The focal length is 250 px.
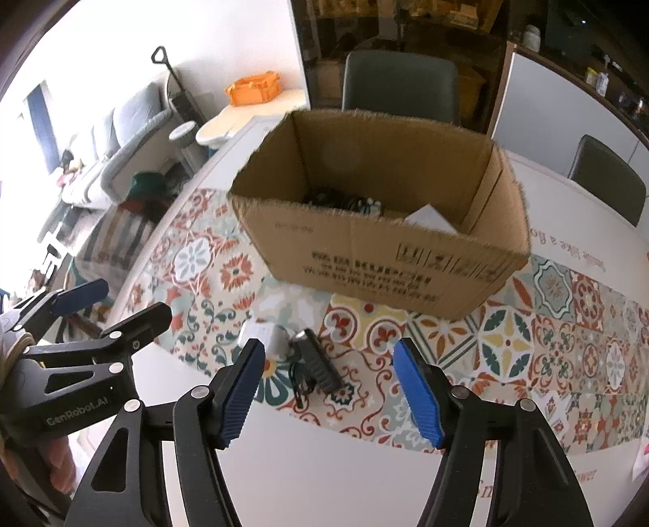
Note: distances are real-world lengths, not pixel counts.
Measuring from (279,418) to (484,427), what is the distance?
232 millimetres

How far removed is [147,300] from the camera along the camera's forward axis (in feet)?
1.06

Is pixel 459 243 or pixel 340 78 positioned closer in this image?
pixel 459 243

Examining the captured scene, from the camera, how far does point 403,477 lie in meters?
0.19

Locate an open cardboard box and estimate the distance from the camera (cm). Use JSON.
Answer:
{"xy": [385, 260], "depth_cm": 18.8}

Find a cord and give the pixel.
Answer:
[295,383]

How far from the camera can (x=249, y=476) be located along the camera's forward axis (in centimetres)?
20.4

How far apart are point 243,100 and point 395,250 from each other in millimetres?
1526

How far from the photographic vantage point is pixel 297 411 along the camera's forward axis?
9.37 inches

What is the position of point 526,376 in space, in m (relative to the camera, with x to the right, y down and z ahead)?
(0.240, 0.118, 0.215)

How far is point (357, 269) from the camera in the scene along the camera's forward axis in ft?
0.72

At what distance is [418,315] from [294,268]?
0.15 m

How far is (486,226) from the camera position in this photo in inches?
8.74

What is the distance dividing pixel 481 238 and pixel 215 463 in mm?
287

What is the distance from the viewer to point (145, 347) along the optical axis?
0.29 meters

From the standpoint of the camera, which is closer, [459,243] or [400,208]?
[459,243]

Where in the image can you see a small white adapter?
(264, 335)

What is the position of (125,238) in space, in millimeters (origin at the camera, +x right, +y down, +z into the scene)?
(-433, -88, 398)

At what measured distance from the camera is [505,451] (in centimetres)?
5.1

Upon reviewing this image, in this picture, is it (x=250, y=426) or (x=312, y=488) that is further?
(x=250, y=426)
